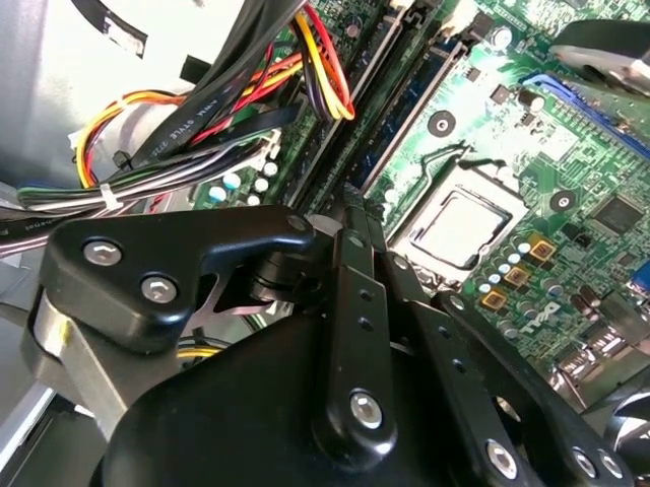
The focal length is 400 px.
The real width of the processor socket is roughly 2 inches.
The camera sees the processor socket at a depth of 7 inches.
